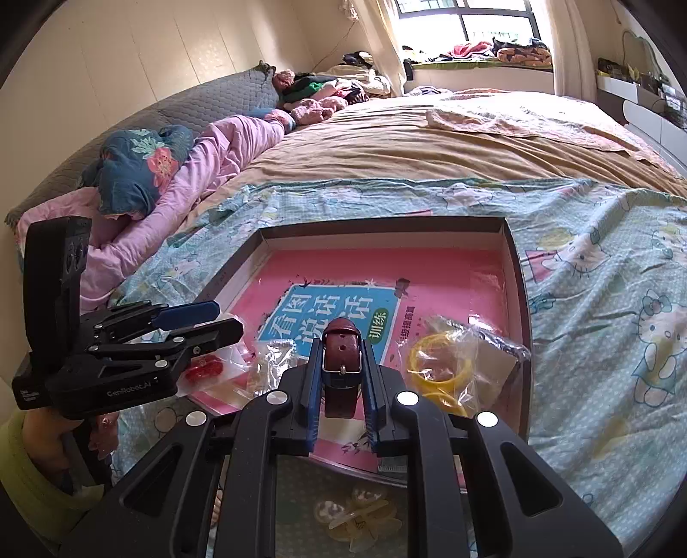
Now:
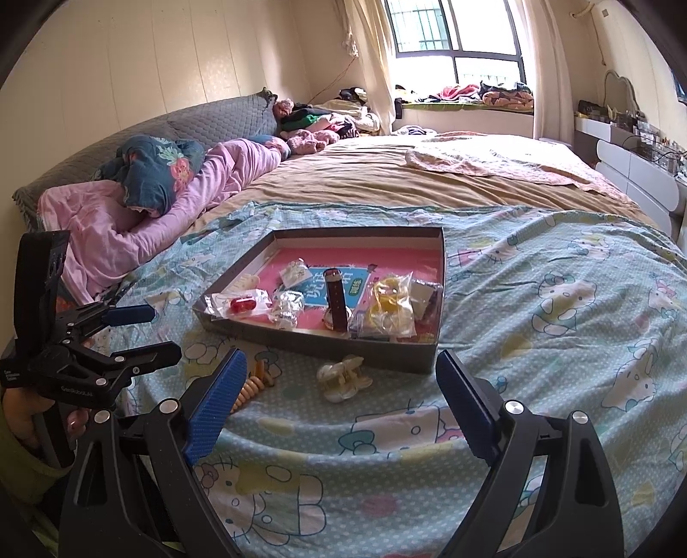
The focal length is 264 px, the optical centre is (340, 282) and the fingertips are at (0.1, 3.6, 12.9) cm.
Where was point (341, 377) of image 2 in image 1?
[350, 526]
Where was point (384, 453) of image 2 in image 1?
out of view
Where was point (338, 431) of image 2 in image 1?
out of view
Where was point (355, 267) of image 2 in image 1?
[376, 286]
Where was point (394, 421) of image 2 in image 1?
out of view
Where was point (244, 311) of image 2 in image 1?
[206, 380]
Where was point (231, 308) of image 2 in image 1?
[185, 380]
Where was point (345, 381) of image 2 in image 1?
[356, 528]
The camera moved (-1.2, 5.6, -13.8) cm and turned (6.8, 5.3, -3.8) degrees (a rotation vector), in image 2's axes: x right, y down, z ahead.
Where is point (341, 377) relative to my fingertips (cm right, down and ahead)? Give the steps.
Match in image 1: (350, 526)
Lens distortion: too large to triangulate
Depth by eye ≈ 21.5 cm
Right of the camera ≈ 0.0 cm
Down from the camera ≈ 8.1 cm
Offset = (right, down, depth) - fingertips = (0.0, 8.1, 21.5) - (0.1, 3.6, 12.9) = (-0.1, 4.5, 8.6) cm
Between the fingers? no
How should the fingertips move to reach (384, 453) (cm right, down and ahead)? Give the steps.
Match in image 1: out of view, so can't triangulate
Depth by eye ≈ 15.7 cm
Right of the camera ≈ 3.1 cm
Down from the camera ≈ 12.1 cm
Offset = (right, down, depth) - fingertips = (3.1, 12.1, 15.7) - (0.1, 3.6, 12.9) = (3.0, 8.5, 2.8) cm
Between the fingers? no
